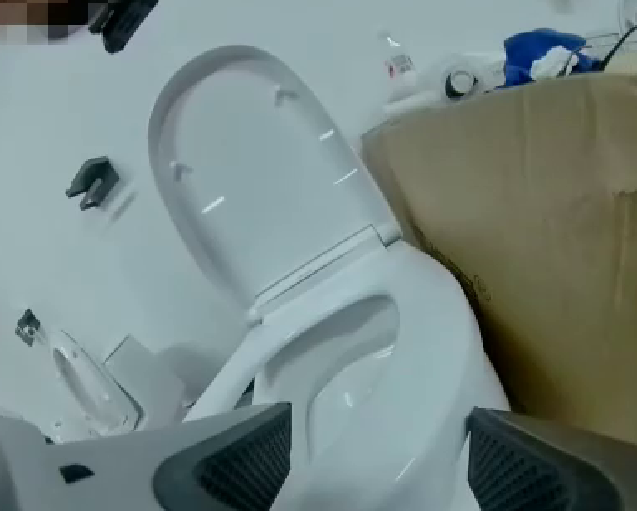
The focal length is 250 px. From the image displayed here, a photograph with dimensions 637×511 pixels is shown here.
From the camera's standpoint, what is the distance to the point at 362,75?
0.628 metres

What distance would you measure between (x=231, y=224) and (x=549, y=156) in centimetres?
53.7

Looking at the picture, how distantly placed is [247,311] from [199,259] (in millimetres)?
147

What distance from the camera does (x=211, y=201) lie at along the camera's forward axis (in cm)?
52.8

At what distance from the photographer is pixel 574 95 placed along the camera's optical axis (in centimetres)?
5.3

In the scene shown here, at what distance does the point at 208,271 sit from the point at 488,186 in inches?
20.46

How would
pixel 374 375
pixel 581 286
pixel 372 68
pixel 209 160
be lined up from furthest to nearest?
pixel 372 68
pixel 209 160
pixel 374 375
pixel 581 286

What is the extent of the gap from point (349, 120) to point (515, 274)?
25.81 inches

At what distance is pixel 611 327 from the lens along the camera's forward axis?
0.062m

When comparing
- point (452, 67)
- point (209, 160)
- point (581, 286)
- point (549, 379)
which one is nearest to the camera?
point (581, 286)

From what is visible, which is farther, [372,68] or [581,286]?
[372,68]

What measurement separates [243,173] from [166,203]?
0.166 meters

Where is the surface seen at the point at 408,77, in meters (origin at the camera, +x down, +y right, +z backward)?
(-0.361, 0.158, -0.431)

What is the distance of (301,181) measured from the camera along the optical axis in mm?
507

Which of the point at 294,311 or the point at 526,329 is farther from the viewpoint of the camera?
the point at 294,311

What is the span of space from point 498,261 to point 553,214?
0.310ft

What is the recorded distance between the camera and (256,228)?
53.4cm

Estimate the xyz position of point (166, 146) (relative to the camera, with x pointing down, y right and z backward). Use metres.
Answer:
(-0.230, -0.324, -0.504)

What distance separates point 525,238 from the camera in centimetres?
12.1

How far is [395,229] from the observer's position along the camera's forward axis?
1.529 ft

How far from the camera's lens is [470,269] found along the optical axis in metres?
0.252

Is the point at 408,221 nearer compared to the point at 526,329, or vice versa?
the point at 526,329

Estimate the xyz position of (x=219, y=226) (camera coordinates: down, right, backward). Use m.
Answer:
(-0.063, -0.208, -0.538)
